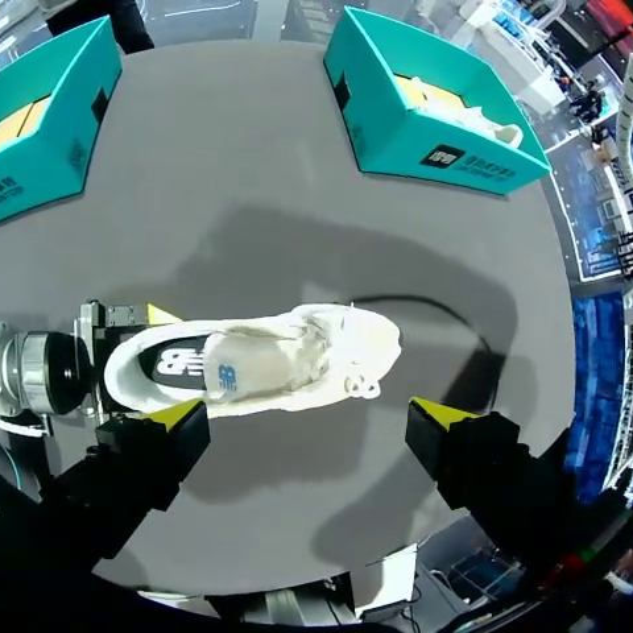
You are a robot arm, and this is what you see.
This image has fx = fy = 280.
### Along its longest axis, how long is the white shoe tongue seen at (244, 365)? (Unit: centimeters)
7.8 centimeters

